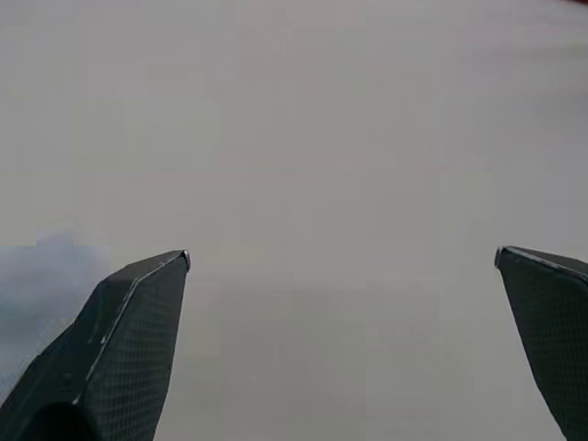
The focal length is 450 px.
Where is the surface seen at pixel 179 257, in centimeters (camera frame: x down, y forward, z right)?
(0.8, 9.5, -2.4)

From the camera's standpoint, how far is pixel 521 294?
0.298ft

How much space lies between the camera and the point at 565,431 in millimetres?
76

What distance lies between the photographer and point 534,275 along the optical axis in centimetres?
8.5

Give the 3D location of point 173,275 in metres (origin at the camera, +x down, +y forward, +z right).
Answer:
(0.011, 0.090, -0.024)

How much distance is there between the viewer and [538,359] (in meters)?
0.085

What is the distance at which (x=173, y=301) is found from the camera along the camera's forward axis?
9.0cm

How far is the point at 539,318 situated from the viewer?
0.084 metres

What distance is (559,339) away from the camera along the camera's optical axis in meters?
0.077

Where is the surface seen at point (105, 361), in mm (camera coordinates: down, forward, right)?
(19, 60, -25)

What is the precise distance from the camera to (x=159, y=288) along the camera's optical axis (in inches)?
3.22

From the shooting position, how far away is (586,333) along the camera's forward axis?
0.070 m
